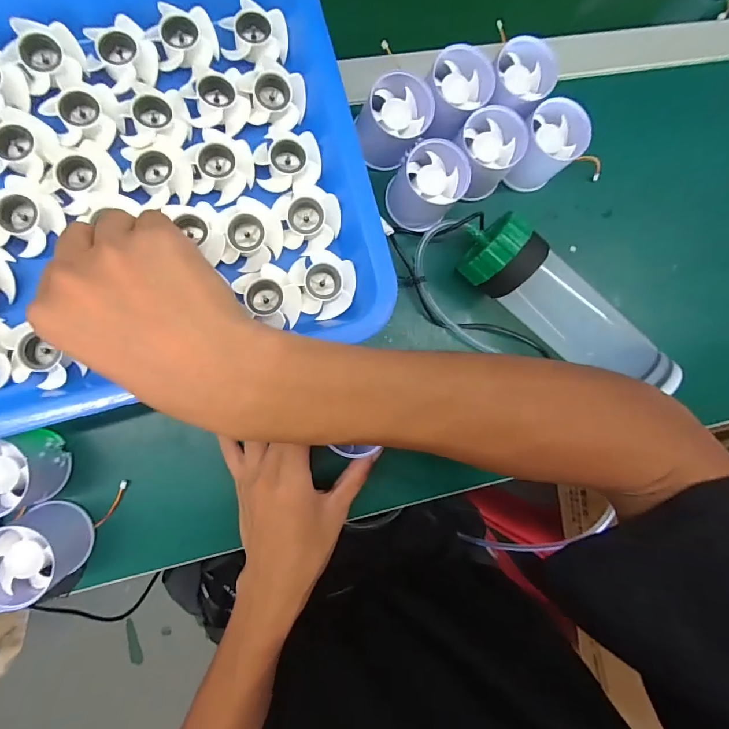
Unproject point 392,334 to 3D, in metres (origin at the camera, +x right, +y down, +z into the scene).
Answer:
(0.022, -0.026, 0.355)

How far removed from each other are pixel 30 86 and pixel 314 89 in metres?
0.18

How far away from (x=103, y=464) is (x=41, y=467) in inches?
1.87

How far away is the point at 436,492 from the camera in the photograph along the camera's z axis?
366mm

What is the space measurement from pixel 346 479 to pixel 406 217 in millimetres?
225

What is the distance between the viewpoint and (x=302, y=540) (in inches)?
10.75

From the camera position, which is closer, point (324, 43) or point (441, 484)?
point (324, 43)

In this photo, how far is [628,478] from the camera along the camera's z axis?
21.3 cm

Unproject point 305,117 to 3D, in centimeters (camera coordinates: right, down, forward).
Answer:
(-4.2, -17.1, 27.4)

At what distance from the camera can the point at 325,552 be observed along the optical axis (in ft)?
0.95

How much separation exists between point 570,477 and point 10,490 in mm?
339

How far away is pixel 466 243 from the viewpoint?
371mm

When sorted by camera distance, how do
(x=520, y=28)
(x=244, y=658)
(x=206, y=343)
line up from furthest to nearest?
(x=520, y=28), (x=244, y=658), (x=206, y=343)

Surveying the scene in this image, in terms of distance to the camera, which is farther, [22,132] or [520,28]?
[520,28]

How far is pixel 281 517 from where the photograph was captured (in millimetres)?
270

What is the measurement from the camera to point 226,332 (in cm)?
16.5

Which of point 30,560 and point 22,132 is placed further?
point 30,560

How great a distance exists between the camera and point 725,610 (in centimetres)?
18.2

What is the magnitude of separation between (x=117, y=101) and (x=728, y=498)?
397 millimetres

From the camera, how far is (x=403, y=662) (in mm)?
283

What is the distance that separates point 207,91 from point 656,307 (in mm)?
491

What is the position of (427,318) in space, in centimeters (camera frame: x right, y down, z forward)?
(5.3, -4.0, 36.0)

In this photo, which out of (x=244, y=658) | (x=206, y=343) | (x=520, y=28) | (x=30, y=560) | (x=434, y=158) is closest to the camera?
(x=206, y=343)
